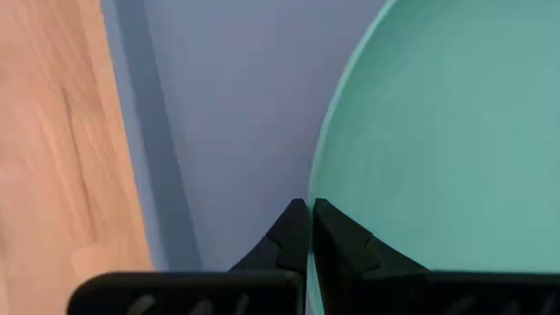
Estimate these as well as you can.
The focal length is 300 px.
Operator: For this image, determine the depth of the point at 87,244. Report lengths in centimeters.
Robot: Close to 19.3 cm.
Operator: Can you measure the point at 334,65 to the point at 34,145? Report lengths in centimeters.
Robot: Looks like 21.1 cm.
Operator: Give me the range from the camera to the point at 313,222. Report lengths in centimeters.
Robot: I'd say 8.9 cm.
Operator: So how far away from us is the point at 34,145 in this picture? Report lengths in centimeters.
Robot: Roughly 20.2 cm from the viewpoint.
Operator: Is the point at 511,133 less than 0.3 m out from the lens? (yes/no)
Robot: yes
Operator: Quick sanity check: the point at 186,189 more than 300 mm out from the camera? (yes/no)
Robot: no
